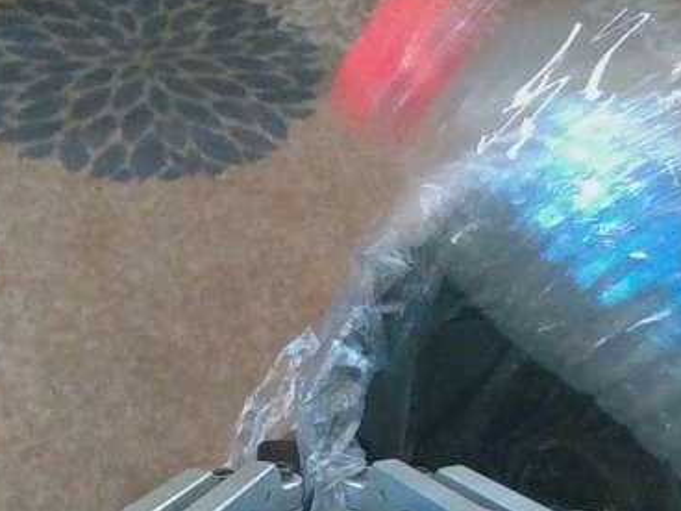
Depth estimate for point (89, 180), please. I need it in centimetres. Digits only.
62.8
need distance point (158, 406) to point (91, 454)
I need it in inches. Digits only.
2.2
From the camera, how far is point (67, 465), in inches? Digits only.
17.8
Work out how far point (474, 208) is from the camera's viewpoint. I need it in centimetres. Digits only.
22.5
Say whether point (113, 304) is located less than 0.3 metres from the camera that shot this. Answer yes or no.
No
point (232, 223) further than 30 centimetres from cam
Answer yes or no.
Yes
